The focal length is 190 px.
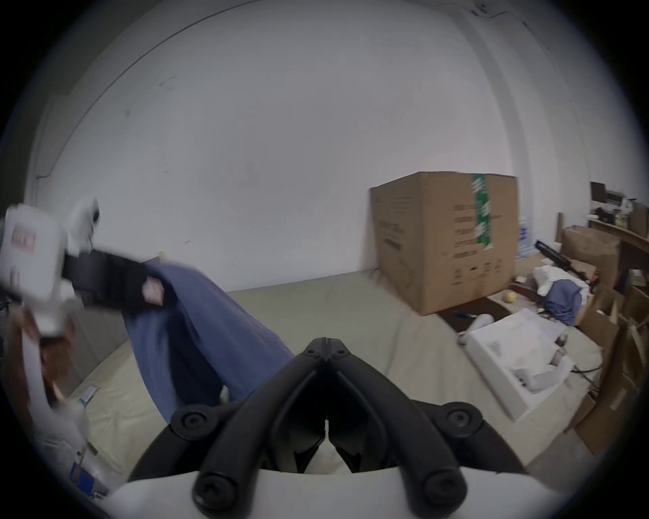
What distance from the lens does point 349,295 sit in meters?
0.91

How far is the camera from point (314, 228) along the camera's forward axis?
1.16 meters

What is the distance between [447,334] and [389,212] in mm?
576

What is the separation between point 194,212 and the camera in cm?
108.8

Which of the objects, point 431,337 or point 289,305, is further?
point 289,305

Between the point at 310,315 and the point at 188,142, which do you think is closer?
the point at 310,315

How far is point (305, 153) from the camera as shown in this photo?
3.397 ft

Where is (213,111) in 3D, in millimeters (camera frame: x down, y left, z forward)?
(-1017, 757, 912)

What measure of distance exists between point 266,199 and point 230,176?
11.43 inches

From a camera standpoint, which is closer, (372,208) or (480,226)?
(480,226)

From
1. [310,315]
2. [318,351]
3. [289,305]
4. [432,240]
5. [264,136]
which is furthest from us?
[264,136]

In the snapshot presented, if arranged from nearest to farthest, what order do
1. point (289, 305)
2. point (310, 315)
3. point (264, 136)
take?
point (310, 315), point (289, 305), point (264, 136)

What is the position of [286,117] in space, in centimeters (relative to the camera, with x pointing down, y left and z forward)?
(-87.8, 23.4, 96.6)

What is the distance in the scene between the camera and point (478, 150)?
1.00m

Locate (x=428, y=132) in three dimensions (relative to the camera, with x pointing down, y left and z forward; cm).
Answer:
(-86.1, -70.4, 99.2)

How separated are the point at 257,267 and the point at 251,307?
0.35m

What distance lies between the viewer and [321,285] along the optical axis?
1.07 metres

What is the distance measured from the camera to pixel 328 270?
4.013 feet

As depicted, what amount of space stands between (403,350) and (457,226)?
0.44m

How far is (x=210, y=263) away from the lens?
1.18m

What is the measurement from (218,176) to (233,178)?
4.21 inches

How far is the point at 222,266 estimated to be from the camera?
1188 mm

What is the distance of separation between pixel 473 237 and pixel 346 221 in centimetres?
73.5
